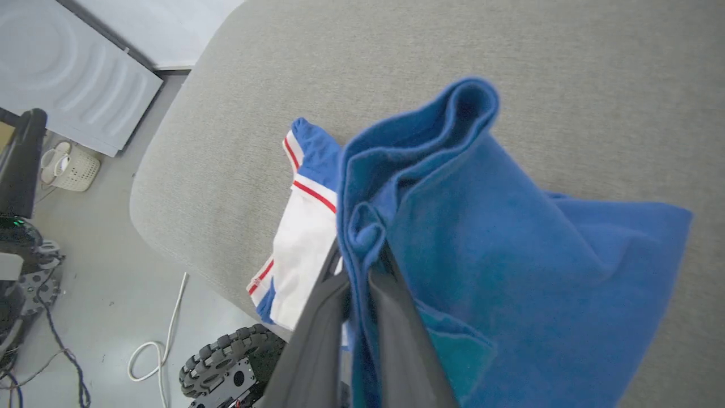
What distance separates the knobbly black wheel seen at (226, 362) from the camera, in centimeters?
~62.0 cm
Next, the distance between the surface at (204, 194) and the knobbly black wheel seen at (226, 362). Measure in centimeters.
~47.7 cm
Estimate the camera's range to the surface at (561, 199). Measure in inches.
~6.8 in
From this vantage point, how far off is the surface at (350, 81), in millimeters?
~299 mm
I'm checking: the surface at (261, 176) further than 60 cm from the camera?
no
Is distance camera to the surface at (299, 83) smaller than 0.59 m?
yes
